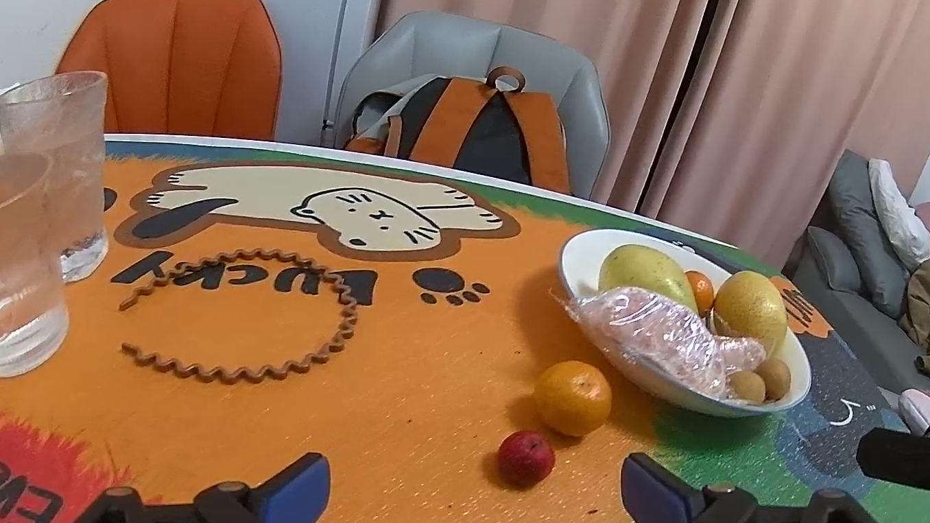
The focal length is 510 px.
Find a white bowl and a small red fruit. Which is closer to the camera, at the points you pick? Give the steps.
White bowl: at (647, 386), depth ≈ 28.9 cm
Small red fruit: at (527, 457), depth ≈ 22.5 cm
Depths: 22.5 < 28.9
Closer to the camera: small red fruit
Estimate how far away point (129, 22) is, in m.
0.679
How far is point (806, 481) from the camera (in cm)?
28.1
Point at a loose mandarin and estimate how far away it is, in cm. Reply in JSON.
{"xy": [573, 398], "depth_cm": 24.7}
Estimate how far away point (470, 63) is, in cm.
83.2
